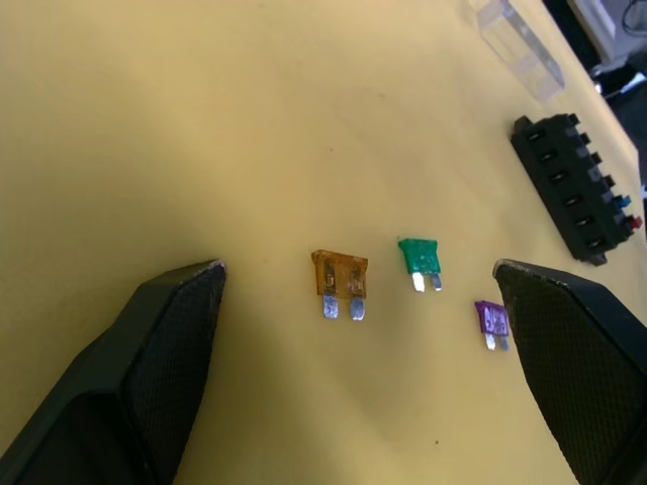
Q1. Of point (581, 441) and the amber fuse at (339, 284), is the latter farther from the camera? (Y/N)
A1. Y.

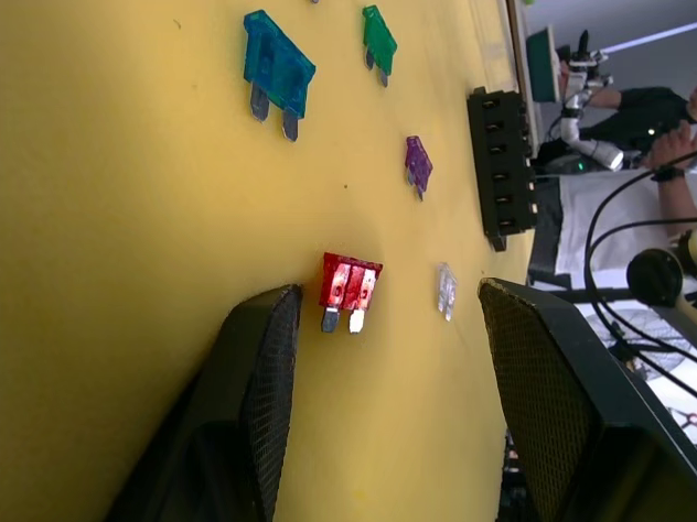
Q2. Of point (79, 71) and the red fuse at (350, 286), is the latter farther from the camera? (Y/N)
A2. Y.

